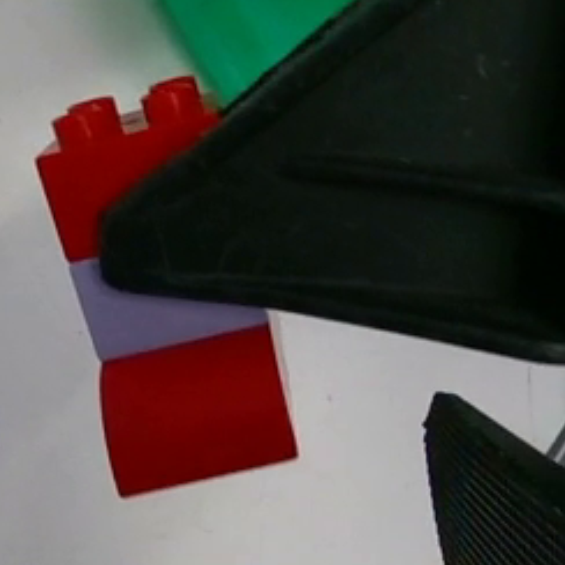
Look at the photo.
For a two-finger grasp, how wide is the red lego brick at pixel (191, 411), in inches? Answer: 1.2
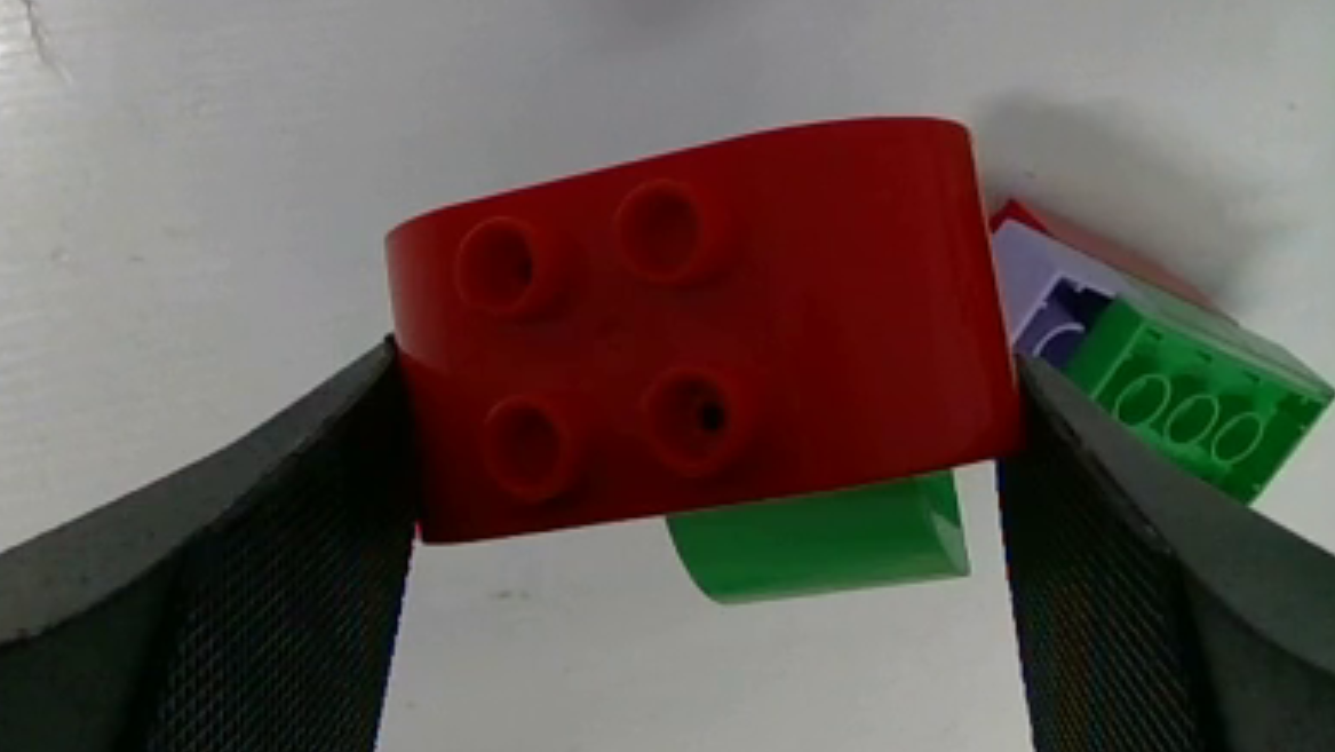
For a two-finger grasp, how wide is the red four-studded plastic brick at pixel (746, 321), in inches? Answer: 1.2
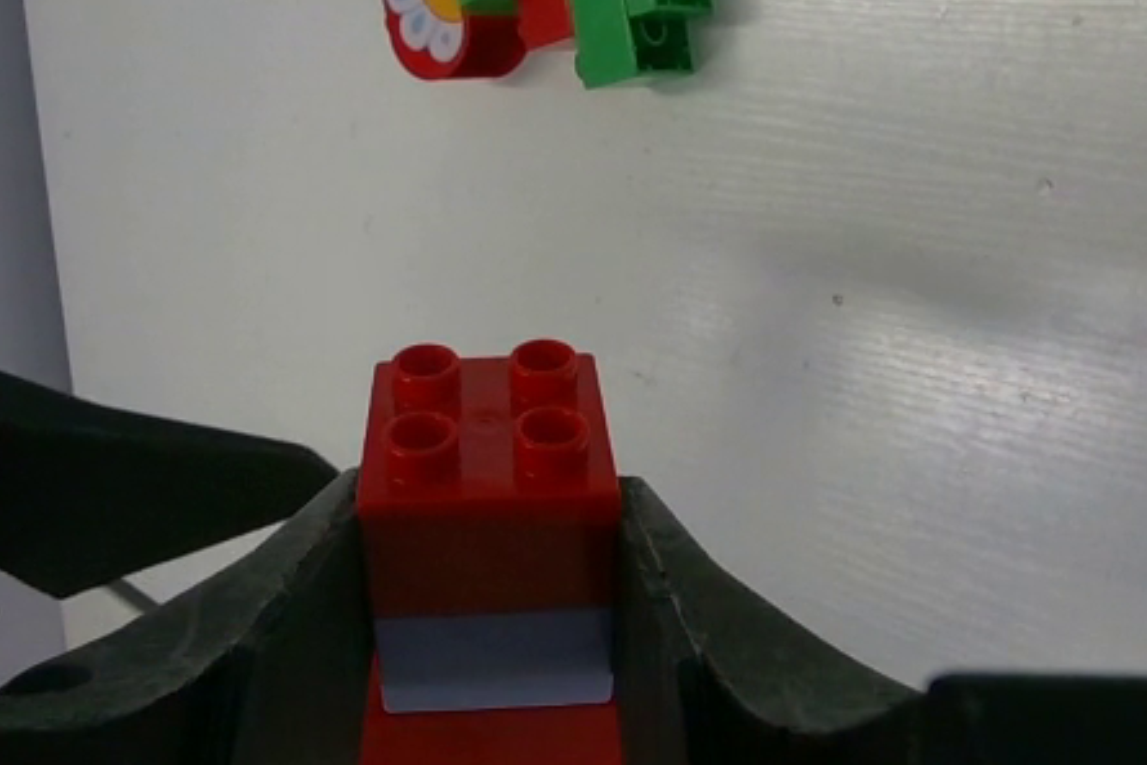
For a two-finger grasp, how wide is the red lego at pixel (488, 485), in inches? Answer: 1.3
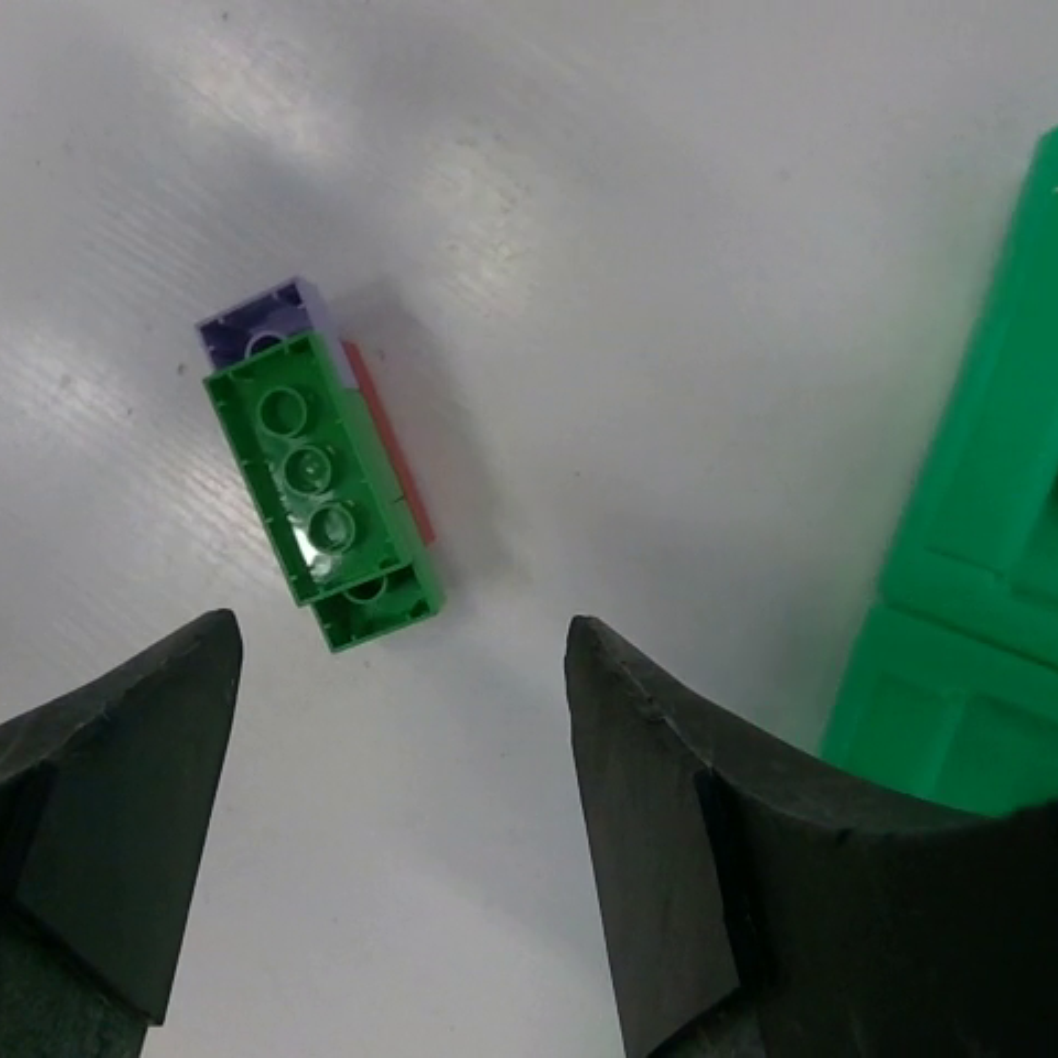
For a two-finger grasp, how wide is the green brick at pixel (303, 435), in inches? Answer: 1.4
